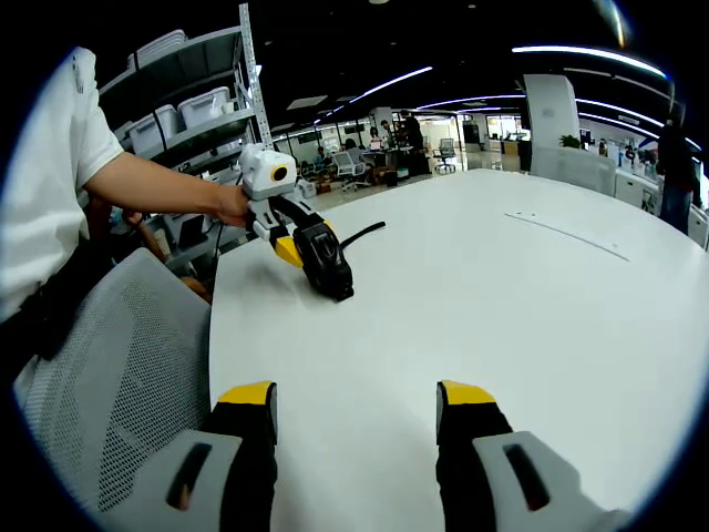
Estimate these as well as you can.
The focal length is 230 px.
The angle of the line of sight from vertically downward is 62 deg.
